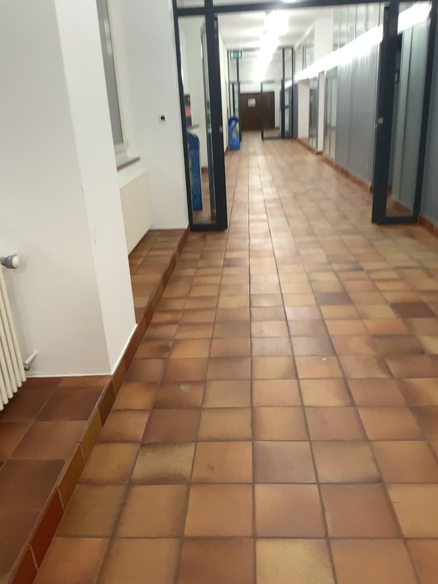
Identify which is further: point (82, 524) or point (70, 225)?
point (70, 225)

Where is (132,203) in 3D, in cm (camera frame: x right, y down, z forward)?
(-79, -76, 445)

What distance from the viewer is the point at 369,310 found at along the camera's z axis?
10.7 ft

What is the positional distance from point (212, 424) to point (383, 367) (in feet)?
3.26

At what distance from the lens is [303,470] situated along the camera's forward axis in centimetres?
190

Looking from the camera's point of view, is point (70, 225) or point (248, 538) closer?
point (248, 538)

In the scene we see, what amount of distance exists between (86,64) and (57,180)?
555mm

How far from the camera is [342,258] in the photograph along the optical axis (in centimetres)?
434

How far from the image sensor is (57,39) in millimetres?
1973

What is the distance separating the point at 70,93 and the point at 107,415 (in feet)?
4.88

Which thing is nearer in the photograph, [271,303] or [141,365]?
[141,365]

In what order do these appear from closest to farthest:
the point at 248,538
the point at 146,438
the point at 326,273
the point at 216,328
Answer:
the point at 248,538 < the point at 146,438 < the point at 216,328 < the point at 326,273

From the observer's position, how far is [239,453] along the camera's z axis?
6.59 feet

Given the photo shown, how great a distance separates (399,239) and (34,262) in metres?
3.69

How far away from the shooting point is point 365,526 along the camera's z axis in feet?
5.37

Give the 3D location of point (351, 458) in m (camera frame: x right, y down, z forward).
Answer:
(0.54, 0.70, 1.94)

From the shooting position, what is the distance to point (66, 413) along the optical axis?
2.15 metres

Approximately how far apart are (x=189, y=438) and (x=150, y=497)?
1.19ft

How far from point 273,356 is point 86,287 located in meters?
1.12

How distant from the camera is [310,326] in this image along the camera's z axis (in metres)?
3.09

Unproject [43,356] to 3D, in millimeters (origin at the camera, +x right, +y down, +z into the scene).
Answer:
(-901, 363, 2490)

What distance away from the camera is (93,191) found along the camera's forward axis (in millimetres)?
2264

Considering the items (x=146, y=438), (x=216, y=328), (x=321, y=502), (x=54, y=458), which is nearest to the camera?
(x=321, y=502)
